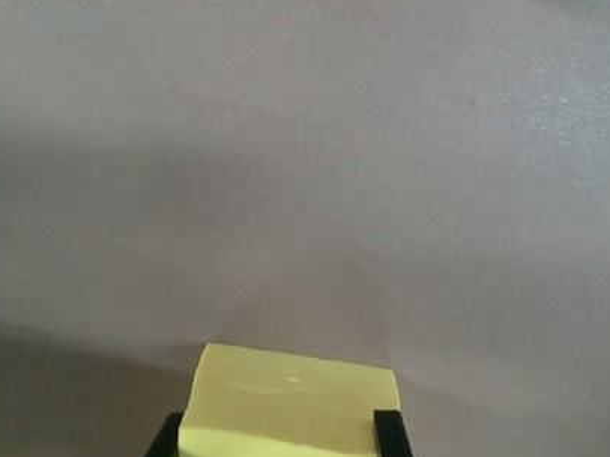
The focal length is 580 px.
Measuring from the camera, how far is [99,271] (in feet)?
0.623

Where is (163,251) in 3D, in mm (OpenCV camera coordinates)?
(-46, 8, 189)

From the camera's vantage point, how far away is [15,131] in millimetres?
184

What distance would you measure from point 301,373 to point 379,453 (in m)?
0.040

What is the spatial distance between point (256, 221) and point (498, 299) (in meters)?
0.083

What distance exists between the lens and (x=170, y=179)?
7.29 inches

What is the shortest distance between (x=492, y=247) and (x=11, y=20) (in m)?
0.166

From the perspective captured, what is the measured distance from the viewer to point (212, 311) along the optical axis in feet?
0.628

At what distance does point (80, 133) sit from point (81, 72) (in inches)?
0.72

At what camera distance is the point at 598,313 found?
7.48 inches

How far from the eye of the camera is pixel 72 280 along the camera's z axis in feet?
0.625

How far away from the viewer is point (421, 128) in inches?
7.15

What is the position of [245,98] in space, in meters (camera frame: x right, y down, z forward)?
(-0.018, -0.040, 0.181)

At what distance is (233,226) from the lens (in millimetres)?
187

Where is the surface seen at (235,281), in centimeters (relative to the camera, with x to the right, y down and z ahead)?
(-2.3, 1.7, 19.0)

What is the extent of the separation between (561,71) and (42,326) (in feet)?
0.610

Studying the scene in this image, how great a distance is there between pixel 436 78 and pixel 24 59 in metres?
0.127

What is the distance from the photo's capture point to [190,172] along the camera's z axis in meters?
0.185
